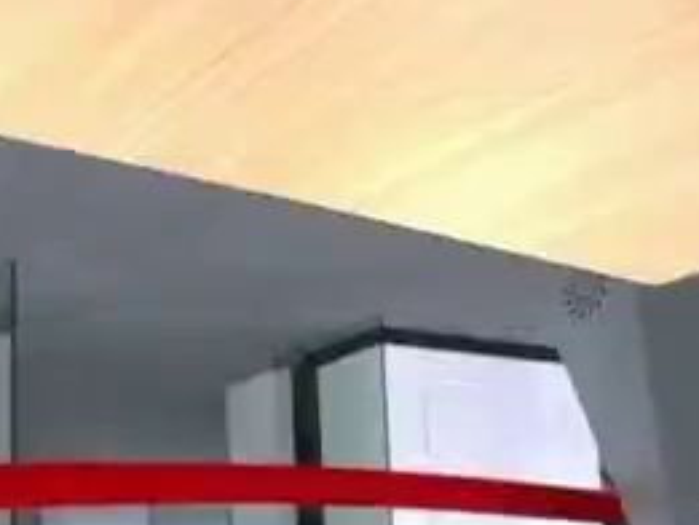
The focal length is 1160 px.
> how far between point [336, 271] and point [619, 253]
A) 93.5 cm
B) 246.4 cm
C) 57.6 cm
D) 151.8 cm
B) 246.4 cm
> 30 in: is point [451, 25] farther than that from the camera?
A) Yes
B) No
B) No
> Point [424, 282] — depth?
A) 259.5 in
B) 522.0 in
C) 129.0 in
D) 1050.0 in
C) 129.0 in
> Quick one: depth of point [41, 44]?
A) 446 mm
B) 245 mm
A) 446 mm
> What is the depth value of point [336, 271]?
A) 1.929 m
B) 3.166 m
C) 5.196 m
B) 3.166 m
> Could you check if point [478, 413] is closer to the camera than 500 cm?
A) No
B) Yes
B) Yes
